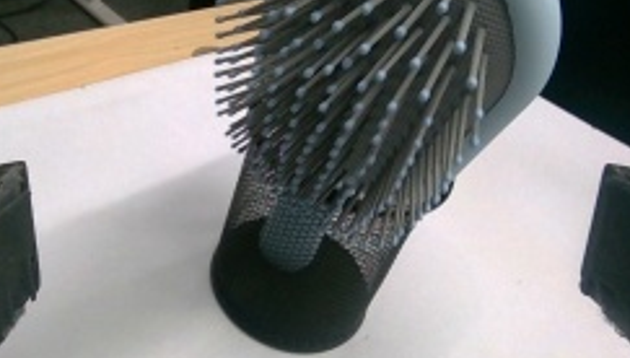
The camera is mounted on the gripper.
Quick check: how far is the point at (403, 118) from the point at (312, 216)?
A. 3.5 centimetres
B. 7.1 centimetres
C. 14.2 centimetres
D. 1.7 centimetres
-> B
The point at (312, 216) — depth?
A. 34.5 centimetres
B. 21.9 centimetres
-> B
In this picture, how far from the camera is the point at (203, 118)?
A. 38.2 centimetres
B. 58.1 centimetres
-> A
